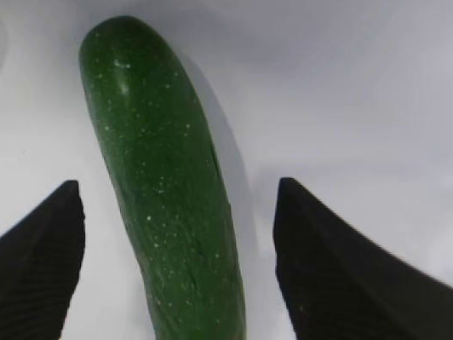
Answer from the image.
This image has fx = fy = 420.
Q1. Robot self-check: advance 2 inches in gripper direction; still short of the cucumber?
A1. no

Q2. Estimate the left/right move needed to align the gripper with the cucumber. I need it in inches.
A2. left: 0.2 inches

